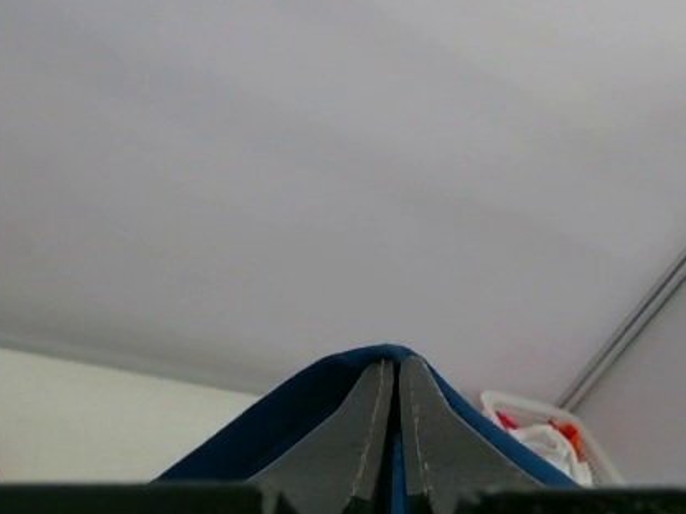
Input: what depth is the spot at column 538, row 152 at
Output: 34.8 in
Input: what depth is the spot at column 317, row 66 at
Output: 29.7 in
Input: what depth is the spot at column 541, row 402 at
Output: 47.1 in
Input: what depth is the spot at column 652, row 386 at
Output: 42.6 in
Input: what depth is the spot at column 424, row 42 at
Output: 30.0 in
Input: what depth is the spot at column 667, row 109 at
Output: 35.1 in
